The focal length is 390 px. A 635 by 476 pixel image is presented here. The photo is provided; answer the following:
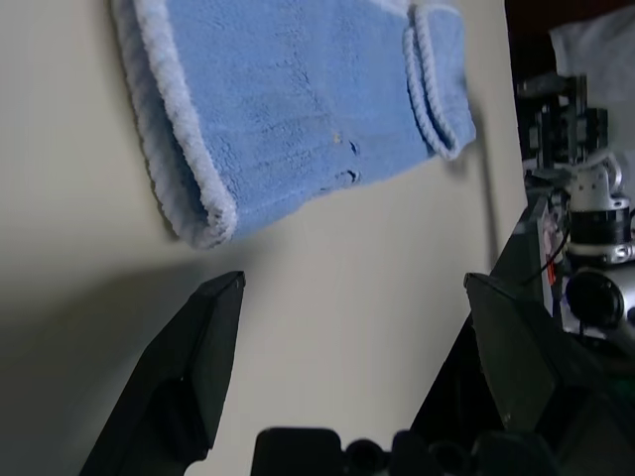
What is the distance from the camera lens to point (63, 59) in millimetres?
108

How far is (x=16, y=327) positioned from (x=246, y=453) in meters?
0.107

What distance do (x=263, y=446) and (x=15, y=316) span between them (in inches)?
3.15

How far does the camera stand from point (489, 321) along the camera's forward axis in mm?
104

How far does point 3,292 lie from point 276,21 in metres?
0.140

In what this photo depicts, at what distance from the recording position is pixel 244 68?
150 mm

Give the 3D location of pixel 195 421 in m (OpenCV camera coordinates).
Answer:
(-0.025, 0.037, 0.080)

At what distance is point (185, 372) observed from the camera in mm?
75

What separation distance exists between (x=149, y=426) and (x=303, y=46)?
6.56 inches

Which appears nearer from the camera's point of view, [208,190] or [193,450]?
[193,450]

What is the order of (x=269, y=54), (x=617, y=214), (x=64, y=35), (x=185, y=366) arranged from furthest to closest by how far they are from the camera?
(x=617, y=214) → (x=269, y=54) → (x=64, y=35) → (x=185, y=366)

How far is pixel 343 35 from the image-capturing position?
0.208 metres

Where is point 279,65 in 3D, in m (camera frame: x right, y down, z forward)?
(-0.016, -0.074, 0.166)

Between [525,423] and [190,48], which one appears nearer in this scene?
[525,423]

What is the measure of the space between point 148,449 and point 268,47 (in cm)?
15.0

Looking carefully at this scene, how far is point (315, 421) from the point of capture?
207 mm

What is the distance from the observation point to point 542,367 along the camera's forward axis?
77 mm

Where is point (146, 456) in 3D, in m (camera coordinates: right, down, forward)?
(-0.029, 0.037, 0.067)

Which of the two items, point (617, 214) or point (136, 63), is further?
point (617, 214)

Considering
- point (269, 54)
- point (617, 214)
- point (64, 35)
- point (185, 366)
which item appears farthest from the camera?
point (617, 214)

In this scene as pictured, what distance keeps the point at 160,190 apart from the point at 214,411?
74mm

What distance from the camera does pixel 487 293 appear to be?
10.6cm

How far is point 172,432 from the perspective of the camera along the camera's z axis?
0.077 m
